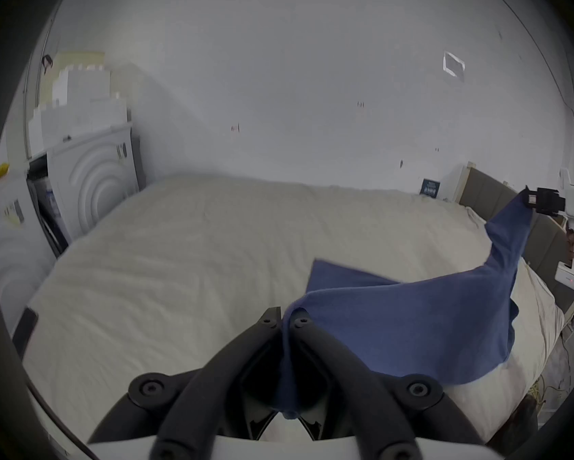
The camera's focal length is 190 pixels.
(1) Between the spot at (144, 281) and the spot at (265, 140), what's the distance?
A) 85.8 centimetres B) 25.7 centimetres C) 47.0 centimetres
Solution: A) 85.8 centimetres
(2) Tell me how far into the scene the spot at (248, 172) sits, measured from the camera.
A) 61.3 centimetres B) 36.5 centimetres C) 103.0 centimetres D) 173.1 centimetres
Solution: C) 103.0 centimetres
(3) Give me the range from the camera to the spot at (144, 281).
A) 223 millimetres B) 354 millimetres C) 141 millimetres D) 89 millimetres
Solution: B) 354 millimetres
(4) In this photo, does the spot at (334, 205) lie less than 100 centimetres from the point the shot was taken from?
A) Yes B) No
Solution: A) Yes
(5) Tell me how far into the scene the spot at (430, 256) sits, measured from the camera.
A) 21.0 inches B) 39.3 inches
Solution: A) 21.0 inches
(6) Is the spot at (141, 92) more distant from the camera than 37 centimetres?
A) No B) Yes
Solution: B) Yes
